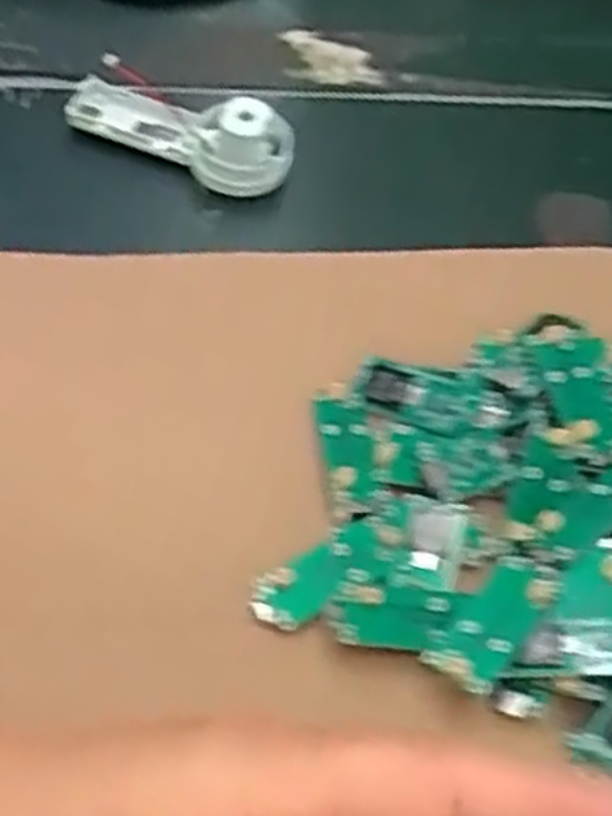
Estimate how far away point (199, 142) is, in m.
0.414
